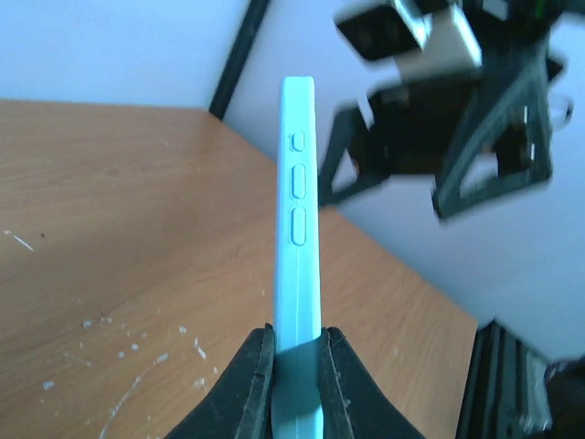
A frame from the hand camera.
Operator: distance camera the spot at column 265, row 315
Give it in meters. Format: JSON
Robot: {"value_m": 0.39}
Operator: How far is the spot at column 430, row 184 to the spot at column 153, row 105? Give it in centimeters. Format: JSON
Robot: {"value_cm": 55}
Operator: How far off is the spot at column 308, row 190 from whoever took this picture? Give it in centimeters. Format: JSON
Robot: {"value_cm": 10}
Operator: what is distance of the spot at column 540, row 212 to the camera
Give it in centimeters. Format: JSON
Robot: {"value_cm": 56}
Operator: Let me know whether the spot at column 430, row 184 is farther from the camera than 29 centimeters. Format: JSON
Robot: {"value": true}
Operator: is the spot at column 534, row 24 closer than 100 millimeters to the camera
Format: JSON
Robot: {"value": false}
